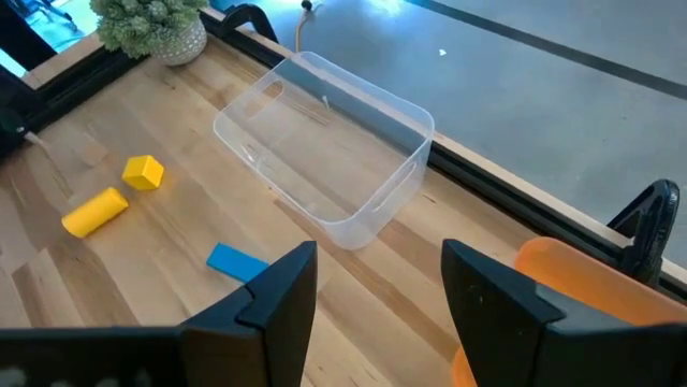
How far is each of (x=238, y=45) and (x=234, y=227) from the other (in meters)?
0.317

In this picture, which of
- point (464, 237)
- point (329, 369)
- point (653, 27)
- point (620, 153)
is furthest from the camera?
point (653, 27)

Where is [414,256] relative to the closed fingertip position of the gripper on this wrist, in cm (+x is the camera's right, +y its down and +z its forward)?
(5.1, 4.1, 22.4)

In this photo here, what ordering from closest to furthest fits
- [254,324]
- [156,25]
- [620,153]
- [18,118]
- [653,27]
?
[254,324] → [156,25] → [18,118] → [620,153] → [653,27]

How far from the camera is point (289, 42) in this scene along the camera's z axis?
6.447ft

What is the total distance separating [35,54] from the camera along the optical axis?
78.4 centimetres

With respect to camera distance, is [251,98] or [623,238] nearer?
[623,238]

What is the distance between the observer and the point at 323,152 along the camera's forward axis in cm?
41.5

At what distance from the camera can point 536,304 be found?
65mm

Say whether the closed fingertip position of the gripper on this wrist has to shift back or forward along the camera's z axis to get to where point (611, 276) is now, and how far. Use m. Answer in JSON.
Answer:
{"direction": "forward", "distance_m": 0.127}

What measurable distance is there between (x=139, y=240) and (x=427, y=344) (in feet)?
1.098

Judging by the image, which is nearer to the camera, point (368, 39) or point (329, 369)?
point (329, 369)

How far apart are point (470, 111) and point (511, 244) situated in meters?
1.294

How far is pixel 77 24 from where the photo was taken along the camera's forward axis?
7.653ft

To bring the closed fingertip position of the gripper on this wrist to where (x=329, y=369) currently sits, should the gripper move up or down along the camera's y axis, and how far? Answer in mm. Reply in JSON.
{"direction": "down", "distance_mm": 131}

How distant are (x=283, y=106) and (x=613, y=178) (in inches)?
50.52

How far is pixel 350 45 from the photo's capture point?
1860 millimetres

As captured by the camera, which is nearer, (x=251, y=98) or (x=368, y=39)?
(x=251, y=98)

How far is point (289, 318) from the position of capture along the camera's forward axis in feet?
0.246

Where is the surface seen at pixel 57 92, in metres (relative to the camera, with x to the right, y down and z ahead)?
(-0.477, -0.164, 0.561)

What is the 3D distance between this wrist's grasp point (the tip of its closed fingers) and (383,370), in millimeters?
221

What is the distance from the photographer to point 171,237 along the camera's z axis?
393 mm

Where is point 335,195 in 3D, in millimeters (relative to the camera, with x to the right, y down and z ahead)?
(-17, 1, 383)

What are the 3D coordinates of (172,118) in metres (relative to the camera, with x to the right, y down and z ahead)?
(-0.256, -0.108, 0.497)

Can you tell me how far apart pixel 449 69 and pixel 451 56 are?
0.092 meters

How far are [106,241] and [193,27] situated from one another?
0.323 meters

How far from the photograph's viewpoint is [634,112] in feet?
4.451
